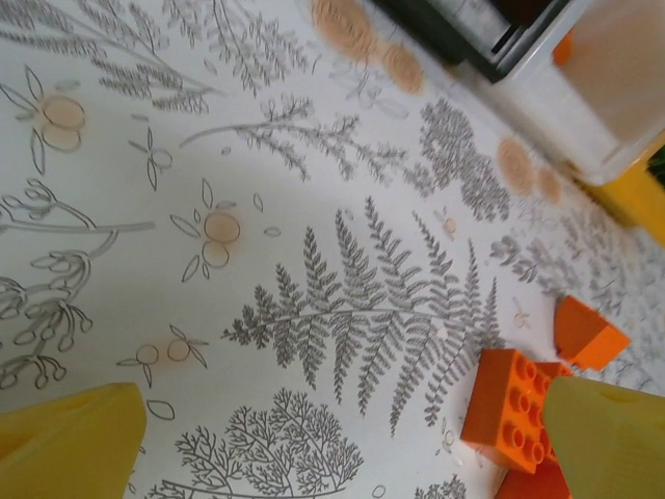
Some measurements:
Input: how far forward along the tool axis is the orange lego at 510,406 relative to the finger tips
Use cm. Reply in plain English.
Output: 6.6 centimetres forward.
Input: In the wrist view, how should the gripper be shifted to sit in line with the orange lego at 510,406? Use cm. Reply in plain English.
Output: 7.9 centimetres right and 7.4 centimetres down.
